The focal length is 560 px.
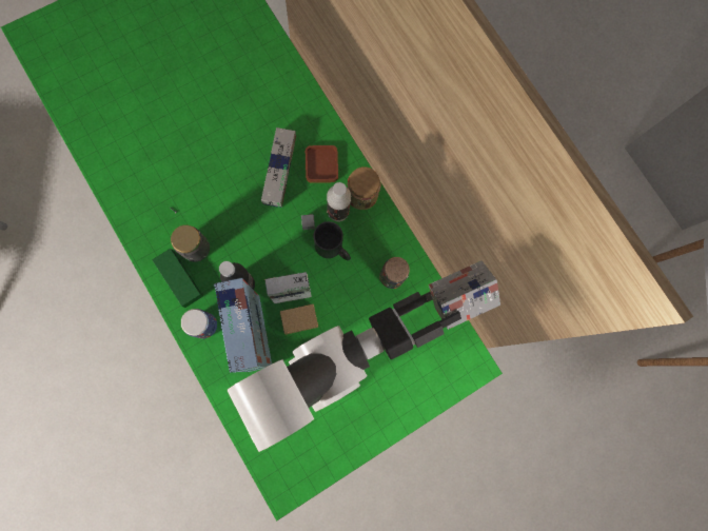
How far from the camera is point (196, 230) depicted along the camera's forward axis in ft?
4.32

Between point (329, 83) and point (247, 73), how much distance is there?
2.224ft

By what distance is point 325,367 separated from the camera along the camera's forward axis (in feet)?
3.49

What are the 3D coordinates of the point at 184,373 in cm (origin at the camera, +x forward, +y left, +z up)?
(206.7, 61.6, -39.4)

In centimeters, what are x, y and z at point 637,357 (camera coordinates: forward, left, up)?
(214.9, -109.5, -35.5)

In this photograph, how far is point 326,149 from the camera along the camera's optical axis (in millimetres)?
1476

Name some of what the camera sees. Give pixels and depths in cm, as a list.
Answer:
- jar (364, 188): 135.2 cm
- box (288, 288): 124.0 cm
- bottle (338, 202): 130.6 cm

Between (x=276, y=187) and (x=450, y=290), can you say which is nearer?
(x=450, y=290)

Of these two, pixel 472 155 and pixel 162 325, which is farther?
pixel 162 325

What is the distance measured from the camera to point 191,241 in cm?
130.9

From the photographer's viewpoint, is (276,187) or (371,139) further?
(371,139)

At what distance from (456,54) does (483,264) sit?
0.43 metres

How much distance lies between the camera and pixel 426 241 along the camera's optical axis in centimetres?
208.8

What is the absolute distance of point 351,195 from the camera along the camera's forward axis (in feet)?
4.51

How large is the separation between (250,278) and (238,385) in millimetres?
418

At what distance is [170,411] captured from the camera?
2041mm

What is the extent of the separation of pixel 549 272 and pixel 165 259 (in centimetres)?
91.0

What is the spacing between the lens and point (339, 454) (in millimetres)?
1343
